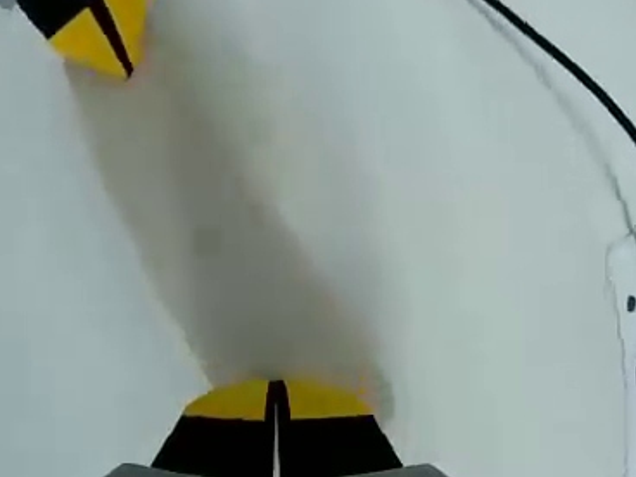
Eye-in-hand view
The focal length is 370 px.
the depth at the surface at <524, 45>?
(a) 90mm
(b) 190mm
b
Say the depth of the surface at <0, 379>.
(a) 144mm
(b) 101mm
a
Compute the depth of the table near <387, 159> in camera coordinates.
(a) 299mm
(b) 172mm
b
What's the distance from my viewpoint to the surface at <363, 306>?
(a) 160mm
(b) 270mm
a
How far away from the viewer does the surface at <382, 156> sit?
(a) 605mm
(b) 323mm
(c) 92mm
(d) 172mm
d
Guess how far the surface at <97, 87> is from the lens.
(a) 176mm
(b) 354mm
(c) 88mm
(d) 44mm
a
